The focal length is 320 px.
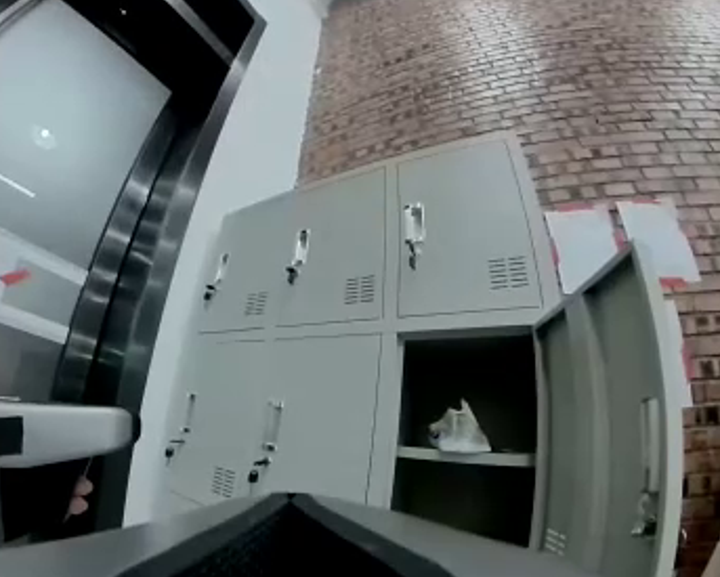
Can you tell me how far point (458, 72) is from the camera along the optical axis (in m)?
1.523

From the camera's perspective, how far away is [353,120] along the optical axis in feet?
5.394

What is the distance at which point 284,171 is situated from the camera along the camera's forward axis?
1.498m

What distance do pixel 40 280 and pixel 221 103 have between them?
3.036 ft

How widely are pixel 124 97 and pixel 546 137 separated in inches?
63.78

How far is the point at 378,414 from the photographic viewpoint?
1.786 ft

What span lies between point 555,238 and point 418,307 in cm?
68.0

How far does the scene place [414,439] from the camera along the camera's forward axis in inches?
28.20

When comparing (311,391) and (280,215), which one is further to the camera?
(280,215)

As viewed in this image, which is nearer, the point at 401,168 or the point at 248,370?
the point at 248,370

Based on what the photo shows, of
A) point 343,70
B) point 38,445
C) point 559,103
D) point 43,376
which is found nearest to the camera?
point 38,445

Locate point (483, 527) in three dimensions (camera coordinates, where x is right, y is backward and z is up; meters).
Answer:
(0.343, -0.664, -0.593)

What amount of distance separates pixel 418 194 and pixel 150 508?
1056 millimetres

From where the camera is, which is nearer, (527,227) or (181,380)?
(527,227)

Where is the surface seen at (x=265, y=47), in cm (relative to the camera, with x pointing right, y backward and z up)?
(-46.6, -154.4, 136.5)

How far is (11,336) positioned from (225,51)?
55.36 inches

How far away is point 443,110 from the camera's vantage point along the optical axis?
143.2 centimetres

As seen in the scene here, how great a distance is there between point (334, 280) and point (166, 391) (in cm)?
55.8

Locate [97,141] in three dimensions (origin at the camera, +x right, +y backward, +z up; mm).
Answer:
(-865, -841, 549)

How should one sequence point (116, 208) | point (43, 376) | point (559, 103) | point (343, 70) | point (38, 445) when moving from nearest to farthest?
point (38, 445) → point (43, 376) → point (116, 208) → point (559, 103) → point (343, 70)

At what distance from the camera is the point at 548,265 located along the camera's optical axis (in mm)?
553

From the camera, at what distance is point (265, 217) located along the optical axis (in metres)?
0.924

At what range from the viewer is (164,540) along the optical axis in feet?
0.169
